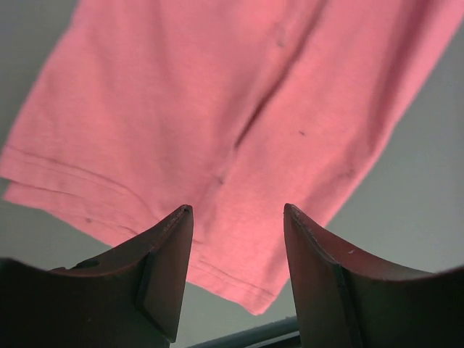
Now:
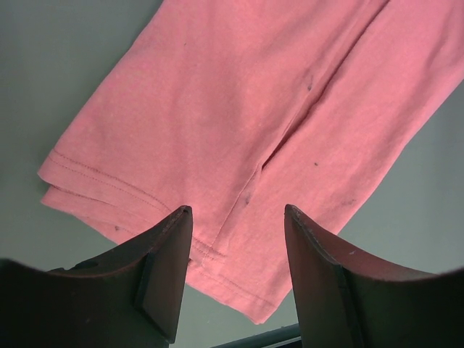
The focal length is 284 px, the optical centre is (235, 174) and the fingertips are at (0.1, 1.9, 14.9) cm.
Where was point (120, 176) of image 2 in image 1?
[81, 165]
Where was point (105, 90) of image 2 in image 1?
[47, 77]
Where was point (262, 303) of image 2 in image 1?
[258, 292]
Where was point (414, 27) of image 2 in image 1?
out of view
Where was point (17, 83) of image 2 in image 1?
out of view
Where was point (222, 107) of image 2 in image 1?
[178, 79]
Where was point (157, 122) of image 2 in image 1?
[109, 104]
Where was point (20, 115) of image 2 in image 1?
out of view
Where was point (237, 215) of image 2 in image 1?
[210, 197]
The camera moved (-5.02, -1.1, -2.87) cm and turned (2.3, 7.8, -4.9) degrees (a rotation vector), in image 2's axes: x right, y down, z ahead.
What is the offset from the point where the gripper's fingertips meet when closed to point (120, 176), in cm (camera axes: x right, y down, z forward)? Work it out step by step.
Match in image 1: (81, 165)
Lens distortion: small
With the camera's turn undone = (81, 165) rotated by (-2.3, -7.8, 4.9) degrees = (28, 160)
Disparity in x = 28 - 120 = -92 px
Pixels from centre = 28 - 235 = -207 px
Depth = (focal length · move right - pixels from centre · move ahead) / disparity = (284 · (-5.02) - (-207) · (-2.87)) / (-92) = (-1425.68 - 594.09) / (-92) = -2019.77 / (-92) = 22.0 cm
Right of the camera = (x - centre x) · depth / focal length = (120 - 235) · 22.0 / 284 = -8.9 cm
Down from the camera = (y - centre y) · depth / focal length = (176 - 174) · 22.0 / 284 = 0.2 cm
Offset = (right, down, depth) - fingertips = (-8.9, 0.2, 22.0) - (0.1, 1.9, 14.9) = (-9.0, -1.7, 7.1) cm
Between the fingers? no
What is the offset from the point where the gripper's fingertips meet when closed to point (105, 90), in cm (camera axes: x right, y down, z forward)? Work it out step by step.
Match in image 1: (47, 77)
Lens distortion: small
With the camera's turn undone = (47, 77) rotated by (-2.3, -7.8, 4.9) degrees = (-1, 61)
Disparity in x = -1 - 105 = -106 px
Pixels from centre = -1 - 235 = -236 px
Depth = (focal length · move right - pixels from centre · move ahead) / disparity = (284 · (-5.02) - (-236) · (-2.87)) / (-106) = (-1425.68 - 677.32) / (-106) = -2103 / (-106) = 19.8 cm
Right of the camera = (x - centre x) · depth / focal length = (105 - 235) · 19.8 / 284 = -9.1 cm
Down from the camera = (y - centre y) · depth / focal length = (90 - 174) · 19.8 / 284 = -5.9 cm
Offset = (right, down, depth) - fingertips = (-9.1, -5.9, 19.8) - (0.1, 1.9, 14.9) = (-9.2, -7.8, 4.9) cm
Between the fingers? no
